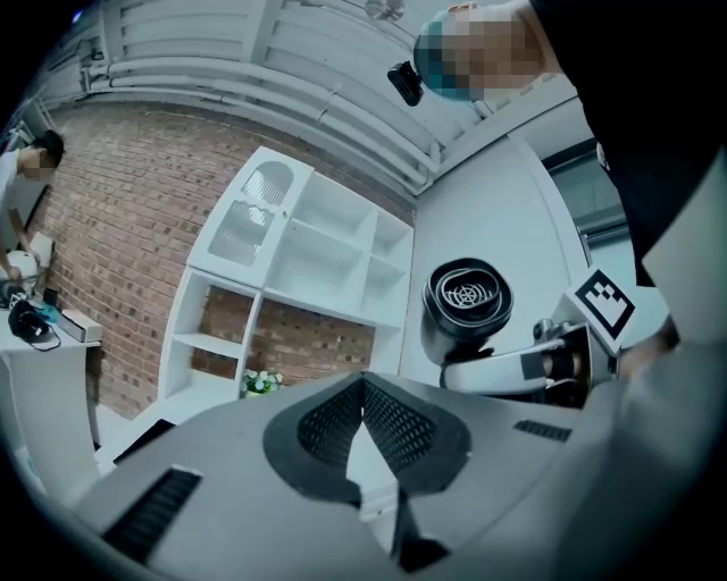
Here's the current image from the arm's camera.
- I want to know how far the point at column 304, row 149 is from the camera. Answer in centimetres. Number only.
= 112.2
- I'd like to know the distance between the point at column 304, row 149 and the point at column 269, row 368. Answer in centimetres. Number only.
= 159.3
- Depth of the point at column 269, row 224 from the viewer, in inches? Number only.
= 24.5
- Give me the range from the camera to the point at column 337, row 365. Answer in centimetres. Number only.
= 99.0
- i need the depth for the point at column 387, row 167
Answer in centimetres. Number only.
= 129.9
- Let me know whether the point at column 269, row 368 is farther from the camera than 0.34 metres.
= yes
